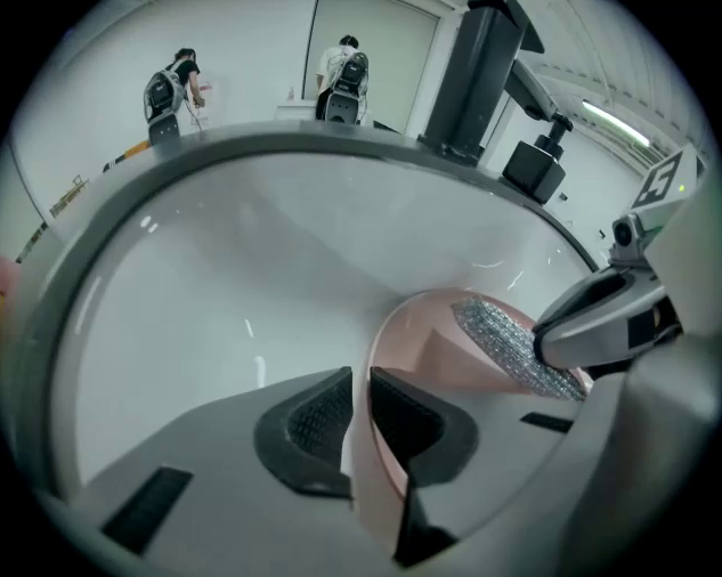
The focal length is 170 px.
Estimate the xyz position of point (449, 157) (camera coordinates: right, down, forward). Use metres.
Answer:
(0.072, -0.106, 0.110)

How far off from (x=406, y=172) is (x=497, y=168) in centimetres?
423.7

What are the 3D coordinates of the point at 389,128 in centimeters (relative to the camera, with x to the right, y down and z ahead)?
(32.2, -180.7, 149.8)

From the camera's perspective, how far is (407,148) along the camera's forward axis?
94mm

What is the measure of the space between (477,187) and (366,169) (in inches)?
4.15

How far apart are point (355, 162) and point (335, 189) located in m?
0.022

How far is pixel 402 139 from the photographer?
0.370 ft

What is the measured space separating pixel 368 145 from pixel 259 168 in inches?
2.67

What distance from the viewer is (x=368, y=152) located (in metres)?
0.091

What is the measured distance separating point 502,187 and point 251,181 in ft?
0.695

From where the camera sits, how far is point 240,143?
66 millimetres

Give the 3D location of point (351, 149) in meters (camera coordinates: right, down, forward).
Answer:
(-0.006, -0.085, 0.088)

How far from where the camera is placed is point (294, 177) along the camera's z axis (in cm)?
9.0

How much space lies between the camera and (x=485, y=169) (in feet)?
0.444

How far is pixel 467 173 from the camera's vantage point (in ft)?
0.371

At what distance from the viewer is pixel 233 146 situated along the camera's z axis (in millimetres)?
65

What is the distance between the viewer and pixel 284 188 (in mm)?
92
